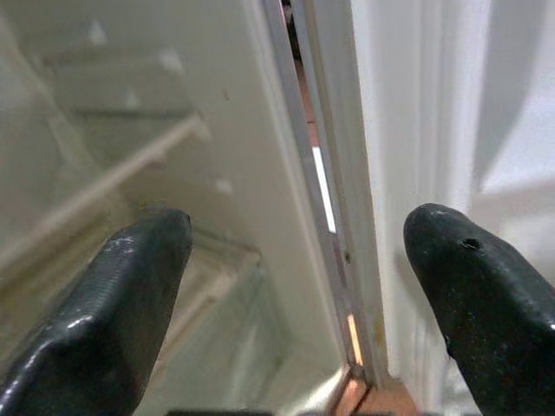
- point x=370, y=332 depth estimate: 41.5 cm.
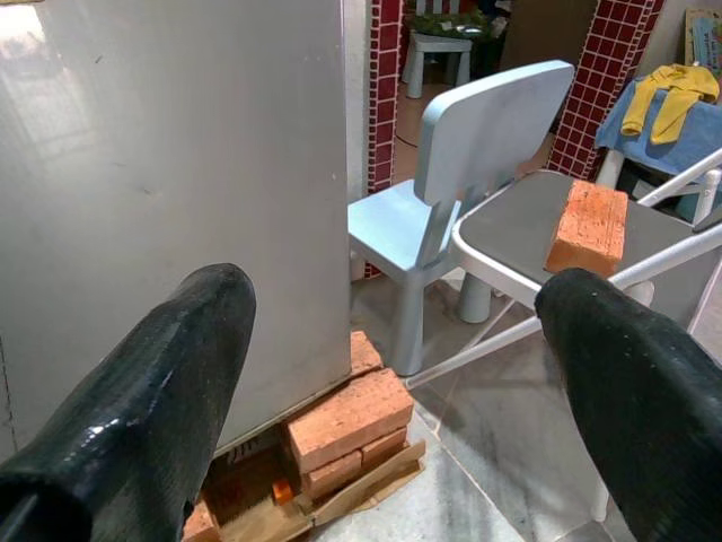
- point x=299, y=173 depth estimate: 51.1 cm.
